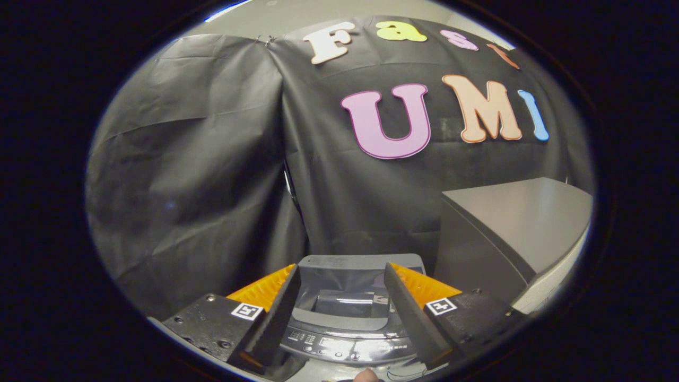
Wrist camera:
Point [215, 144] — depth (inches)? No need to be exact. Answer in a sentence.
Point [215, 144] appears at a camera distance of 13 inches.
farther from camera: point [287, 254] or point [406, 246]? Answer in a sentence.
Of the pair point [287, 254] and point [406, 246], the one farther out is point [287, 254].
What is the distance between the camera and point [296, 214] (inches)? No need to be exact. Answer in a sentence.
From the lens, point [296, 214] is about 21 inches away.
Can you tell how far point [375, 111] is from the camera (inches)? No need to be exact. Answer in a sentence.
The camera sees point [375, 111] at a depth of 14 inches.
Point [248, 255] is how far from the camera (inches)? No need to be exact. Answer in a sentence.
The z-distance from the camera to point [248, 255] is 16 inches.
